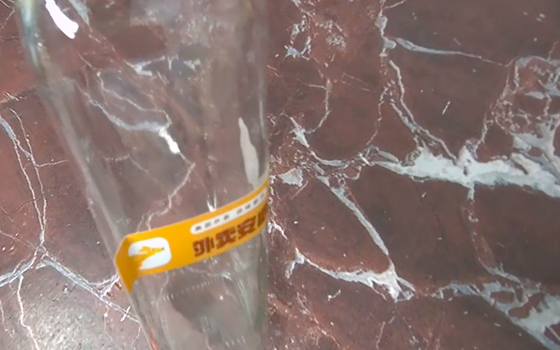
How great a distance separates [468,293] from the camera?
0.843 ft

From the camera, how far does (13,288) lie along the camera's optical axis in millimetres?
242

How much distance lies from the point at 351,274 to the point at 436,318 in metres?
0.05

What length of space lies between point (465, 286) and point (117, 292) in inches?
7.67

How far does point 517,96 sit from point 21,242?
312mm

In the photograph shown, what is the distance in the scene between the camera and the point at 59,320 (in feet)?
0.79

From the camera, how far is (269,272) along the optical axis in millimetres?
252

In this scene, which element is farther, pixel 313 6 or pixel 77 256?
pixel 313 6

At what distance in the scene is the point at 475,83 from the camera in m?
0.28

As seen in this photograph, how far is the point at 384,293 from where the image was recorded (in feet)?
0.83

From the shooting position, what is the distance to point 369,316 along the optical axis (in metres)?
0.25

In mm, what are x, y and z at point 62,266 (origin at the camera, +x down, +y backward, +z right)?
(55, -247, -140)

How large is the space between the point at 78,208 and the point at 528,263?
10.11 inches

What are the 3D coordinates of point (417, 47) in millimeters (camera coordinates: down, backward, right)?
(-73, -278, 79)

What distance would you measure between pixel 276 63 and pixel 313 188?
78mm

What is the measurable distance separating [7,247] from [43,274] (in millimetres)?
32

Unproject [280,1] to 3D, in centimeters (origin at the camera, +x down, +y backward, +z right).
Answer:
(-10.8, -28.0, -0.2)

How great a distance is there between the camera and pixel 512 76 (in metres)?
0.28

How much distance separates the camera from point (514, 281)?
0.850ft

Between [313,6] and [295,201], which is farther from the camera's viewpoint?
[313,6]
